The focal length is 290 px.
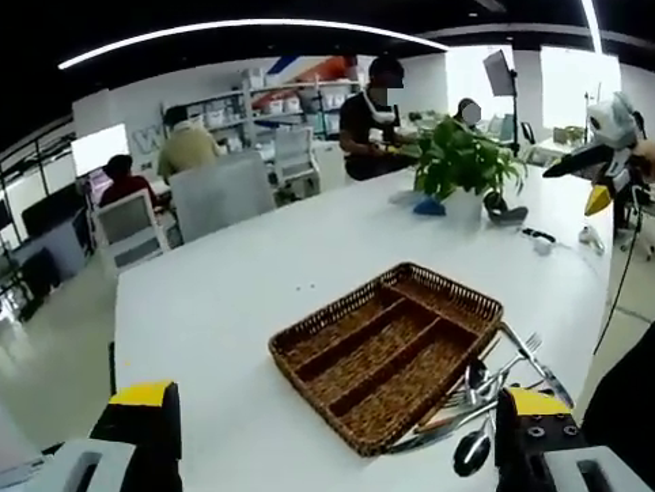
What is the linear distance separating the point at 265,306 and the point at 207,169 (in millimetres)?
866

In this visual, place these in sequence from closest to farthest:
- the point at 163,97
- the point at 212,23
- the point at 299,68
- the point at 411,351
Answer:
the point at 411,351, the point at 212,23, the point at 163,97, the point at 299,68

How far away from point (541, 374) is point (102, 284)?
342.9 centimetres

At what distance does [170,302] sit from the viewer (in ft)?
2.00

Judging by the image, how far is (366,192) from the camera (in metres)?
1.12

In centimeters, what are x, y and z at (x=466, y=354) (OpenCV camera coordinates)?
(20.6, 16.1, 37.2)

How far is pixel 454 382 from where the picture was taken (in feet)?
1.20

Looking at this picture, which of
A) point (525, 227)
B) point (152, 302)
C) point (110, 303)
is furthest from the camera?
point (110, 303)

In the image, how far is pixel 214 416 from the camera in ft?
1.18

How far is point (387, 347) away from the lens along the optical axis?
17.90 inches

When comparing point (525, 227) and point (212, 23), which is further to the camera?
point (212, 23)

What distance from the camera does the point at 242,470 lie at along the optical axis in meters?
0.29

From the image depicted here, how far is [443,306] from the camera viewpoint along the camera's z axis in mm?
520

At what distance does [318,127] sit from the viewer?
418.7 cm

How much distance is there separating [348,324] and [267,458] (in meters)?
0.28

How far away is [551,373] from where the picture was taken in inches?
13.31

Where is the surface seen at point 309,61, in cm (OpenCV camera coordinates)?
(-35.5, -320.6, 427.7)

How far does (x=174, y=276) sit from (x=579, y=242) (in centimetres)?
121.8

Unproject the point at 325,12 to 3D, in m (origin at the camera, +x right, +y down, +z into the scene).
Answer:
(-0.082, -3.520, 3.297)

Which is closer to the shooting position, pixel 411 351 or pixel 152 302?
pixel 411 351

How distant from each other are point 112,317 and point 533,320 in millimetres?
2709

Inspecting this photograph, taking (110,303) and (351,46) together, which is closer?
(110,303)

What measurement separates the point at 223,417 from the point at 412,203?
0.89 metres
